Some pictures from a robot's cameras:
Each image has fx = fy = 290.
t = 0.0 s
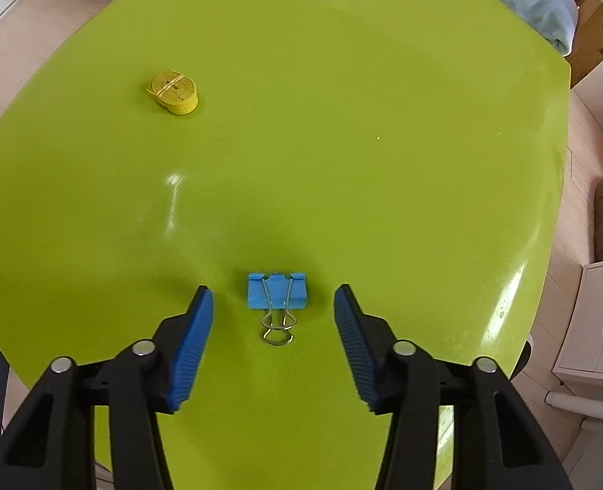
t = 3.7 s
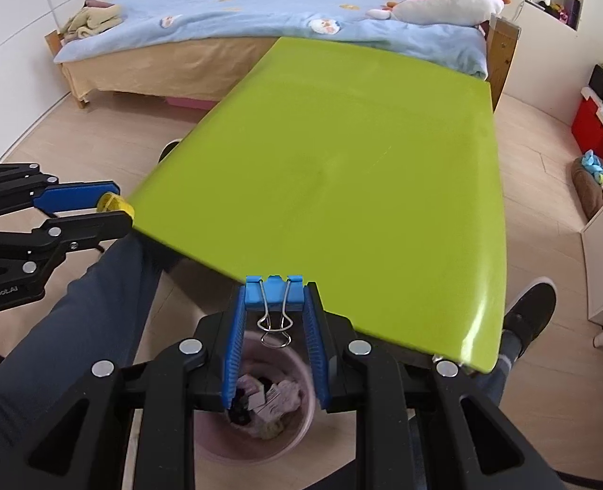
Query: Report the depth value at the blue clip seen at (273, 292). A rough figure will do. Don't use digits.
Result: one hundred twenty-three millimetres
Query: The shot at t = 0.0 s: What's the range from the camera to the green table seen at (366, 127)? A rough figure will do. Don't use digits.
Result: one hundred fifty-one millimetres
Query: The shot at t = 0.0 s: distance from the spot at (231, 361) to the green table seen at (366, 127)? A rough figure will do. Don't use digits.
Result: one hundred forty-one millimetres
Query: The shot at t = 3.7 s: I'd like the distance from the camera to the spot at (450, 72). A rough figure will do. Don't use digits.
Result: four hundred eighty-four millimetres
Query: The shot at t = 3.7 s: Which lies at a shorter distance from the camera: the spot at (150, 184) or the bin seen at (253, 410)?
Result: the spot at (150, 184)
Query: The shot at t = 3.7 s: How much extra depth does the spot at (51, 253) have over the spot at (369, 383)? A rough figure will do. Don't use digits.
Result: thirty-six millimetres
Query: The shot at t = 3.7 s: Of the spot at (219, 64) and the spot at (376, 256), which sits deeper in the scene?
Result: the spot at (219, 64)
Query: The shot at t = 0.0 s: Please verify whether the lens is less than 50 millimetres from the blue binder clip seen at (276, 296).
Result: no
